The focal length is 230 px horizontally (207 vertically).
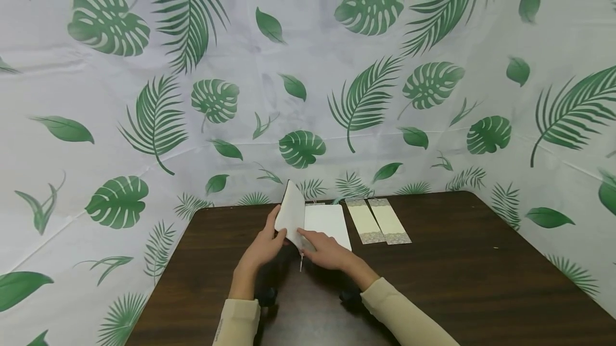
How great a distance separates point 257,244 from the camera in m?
0.513

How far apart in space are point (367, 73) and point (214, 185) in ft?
2.028

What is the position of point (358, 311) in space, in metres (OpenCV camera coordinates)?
(0.116, 0.334, 0.500)

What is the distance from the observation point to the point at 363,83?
2.050 feet

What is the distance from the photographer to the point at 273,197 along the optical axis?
84.0cm

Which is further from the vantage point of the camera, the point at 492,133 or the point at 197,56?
the point at 492,133

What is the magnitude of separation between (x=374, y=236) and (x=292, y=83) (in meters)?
0.541

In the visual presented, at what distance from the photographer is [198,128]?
2.275 ft

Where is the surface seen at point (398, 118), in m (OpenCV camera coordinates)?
(0.279, -0.183, 0.686)

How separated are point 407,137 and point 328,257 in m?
0.479

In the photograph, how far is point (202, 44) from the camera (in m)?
0.565

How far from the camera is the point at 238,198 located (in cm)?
83.4

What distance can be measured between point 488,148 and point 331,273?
0.673m

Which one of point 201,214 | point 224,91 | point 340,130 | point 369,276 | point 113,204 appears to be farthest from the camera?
point 201,214

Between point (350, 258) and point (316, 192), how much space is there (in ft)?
1.179

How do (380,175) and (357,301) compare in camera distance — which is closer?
(357,301)

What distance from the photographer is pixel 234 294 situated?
43.8 centimetres

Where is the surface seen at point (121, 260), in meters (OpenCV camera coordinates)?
(-0.419, 0.220, 0.525)

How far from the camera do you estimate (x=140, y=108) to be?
561 mm

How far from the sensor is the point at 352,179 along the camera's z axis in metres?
0.819

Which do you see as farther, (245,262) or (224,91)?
(224,91)

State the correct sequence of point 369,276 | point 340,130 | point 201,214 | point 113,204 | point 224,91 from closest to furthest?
point 369,276 < point 113,204 < point 224,91 < point 340,130 < point 201,214

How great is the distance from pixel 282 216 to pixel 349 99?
40.6cm
